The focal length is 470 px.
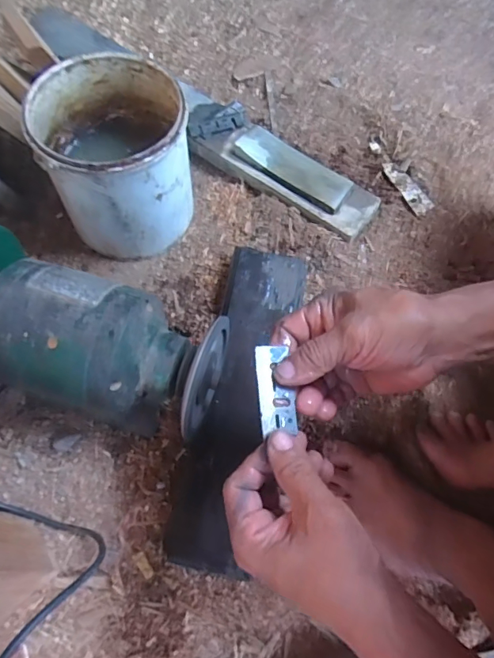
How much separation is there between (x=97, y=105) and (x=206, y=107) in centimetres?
17.0

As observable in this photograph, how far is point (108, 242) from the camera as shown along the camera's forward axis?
62.8 cm

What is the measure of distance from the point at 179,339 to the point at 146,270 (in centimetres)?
23.1

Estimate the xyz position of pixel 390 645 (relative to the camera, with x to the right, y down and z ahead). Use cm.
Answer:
(8.4, 18.6, 27.9)

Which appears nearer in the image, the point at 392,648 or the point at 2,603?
the point at 392,648

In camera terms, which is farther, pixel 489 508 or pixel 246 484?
pixel 489 508

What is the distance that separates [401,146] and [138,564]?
0.668 metres

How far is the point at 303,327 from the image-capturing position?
0.360 m

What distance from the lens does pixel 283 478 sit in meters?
0.307

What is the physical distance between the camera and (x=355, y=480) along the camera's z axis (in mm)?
528

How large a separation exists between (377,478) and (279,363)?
0.255m

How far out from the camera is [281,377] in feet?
1.101

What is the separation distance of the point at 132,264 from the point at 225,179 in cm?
19.4

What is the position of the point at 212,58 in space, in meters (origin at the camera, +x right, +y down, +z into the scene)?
(-0.060, -0.471, 0.823)

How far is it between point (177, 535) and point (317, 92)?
689 millimetres

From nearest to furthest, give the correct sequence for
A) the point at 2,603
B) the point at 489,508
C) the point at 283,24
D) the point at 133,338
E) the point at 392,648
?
the point at 392,648 < the point at 133,338 < the point at 2,603 < the point at 489,508 < the point at 283,24

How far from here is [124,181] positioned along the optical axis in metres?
0.522

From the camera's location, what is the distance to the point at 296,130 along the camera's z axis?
0.746 m

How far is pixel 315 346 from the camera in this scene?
0.333 m

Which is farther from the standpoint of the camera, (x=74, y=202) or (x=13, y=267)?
(x=74, y=202)

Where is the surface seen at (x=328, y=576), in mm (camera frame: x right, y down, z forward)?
(47, 143, 272)

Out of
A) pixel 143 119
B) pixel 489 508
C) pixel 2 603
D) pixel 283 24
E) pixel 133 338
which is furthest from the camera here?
pixel 283 24

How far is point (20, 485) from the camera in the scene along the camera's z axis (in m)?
0.545
